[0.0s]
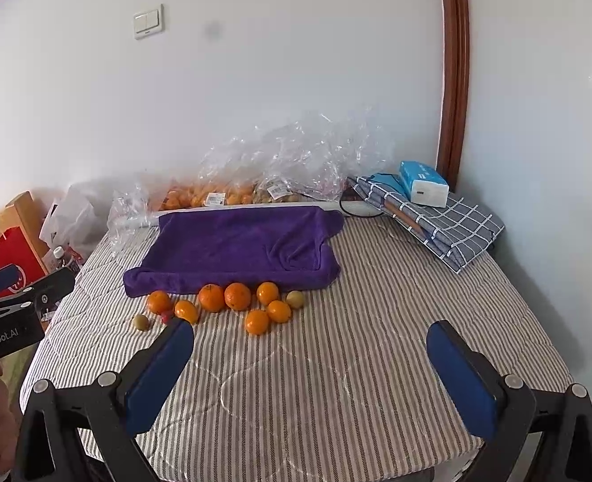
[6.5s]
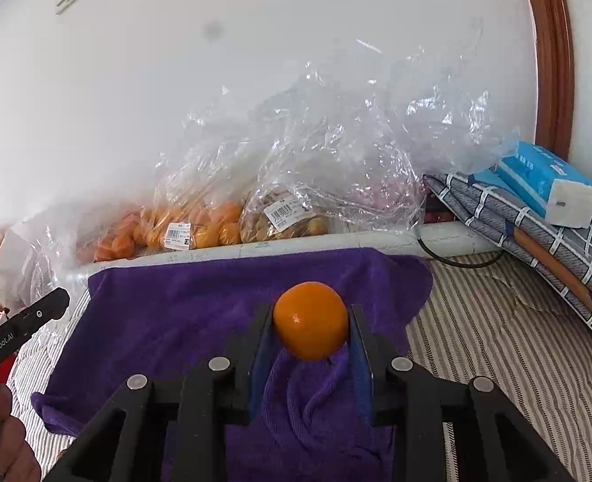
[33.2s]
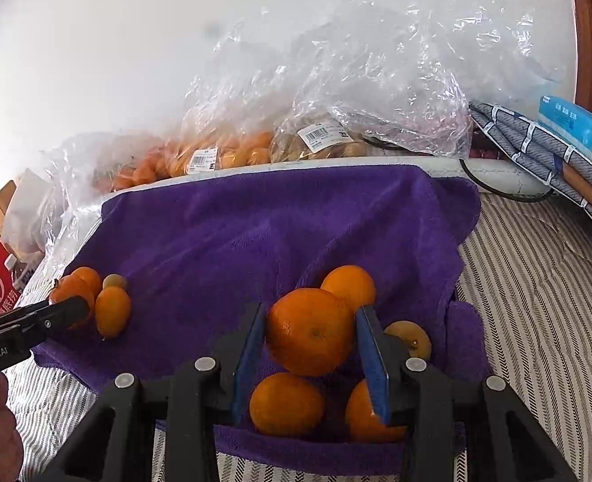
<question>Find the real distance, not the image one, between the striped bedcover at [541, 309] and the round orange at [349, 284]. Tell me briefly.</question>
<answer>About 138 mm apart.</answer>
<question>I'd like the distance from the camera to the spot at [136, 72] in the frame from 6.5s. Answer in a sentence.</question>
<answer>The spot at [136, 72] in the frame from 6.5s sits about 311 mm away.</answer>
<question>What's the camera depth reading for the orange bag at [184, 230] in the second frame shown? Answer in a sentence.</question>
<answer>I'd estimate 352 mm.</answer>
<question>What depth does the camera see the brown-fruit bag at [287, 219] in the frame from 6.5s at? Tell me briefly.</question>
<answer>Close to 314 mm.</answer>
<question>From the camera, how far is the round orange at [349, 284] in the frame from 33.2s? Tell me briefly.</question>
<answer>About 142 mm from the camera.</answer>
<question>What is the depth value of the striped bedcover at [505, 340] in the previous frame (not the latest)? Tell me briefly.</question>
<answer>Approximately 171 mm.</answer>
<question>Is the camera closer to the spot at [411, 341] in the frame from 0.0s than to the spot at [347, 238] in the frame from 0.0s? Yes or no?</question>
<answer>Yes.</answer>
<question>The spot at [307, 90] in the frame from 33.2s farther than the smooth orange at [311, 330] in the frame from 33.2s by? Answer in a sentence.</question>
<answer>It's 186 mm deeper.</answer>
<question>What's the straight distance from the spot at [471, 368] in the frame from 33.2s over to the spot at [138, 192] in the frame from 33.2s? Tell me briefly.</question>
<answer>approx 348 mm</answer>
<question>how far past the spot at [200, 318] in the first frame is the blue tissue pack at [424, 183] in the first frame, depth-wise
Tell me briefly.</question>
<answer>142 mm farther.</answer>
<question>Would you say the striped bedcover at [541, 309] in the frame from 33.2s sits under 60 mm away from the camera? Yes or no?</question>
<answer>No.</answer>
